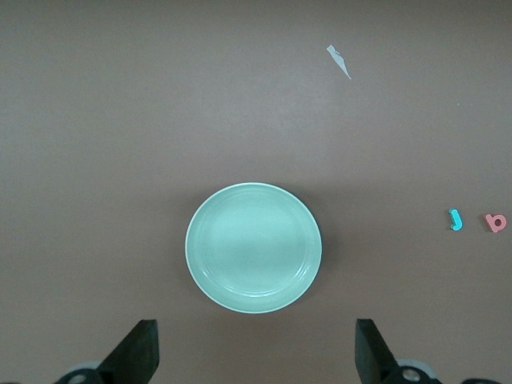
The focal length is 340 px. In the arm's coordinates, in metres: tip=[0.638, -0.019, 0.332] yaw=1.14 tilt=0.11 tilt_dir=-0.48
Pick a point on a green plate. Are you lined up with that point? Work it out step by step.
Green plate: pixel (254, 244)
Where the gripper would land: (273, 199)
Error right in the image ≈ -0.030 m
Error up in the image ≈ -0.070 m
Image right, in the arm's axes = (cos(yaw), sin(yaw)) = (cos(1.14), sin(1.14)) = (0.418, 0.909)
Image up, in the arm's axes = (-sin(yaw), cos(yaw)) = (-0.909, 0.418)
Move = error right × image right + error up × image up = -0.030 × (0.418, 0.909) + (-0.070) × (-0.909, 0.418) = (0.051, -0.057) m
New position = tip + move = (0.638, -0.019) + (0.051, -0.057) = (0.689, -0.076) m
Distance to move = √(0.051² + (-0.057)²) = 0.076 m
Lined up (within 0.02 m)? 0.076 ≥ 0.02, so no
